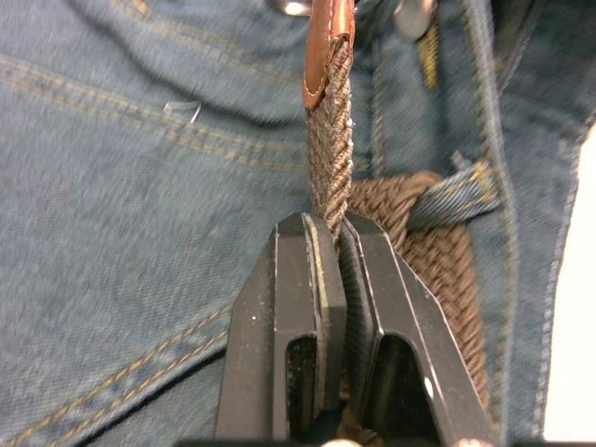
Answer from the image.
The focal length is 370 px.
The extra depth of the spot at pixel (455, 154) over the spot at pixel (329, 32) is 3 centimeters.
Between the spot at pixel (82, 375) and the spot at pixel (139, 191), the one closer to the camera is the spot at pixel (82, 375).
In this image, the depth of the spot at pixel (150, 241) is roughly 12 centimeters.
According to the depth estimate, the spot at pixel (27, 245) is 12 centimeters from the camera.
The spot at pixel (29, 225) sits 12 centimeters from the camera.
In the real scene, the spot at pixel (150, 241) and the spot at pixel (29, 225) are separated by 4 centimeters, point to point.
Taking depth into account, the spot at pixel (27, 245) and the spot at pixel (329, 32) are 11 centimeters apart.
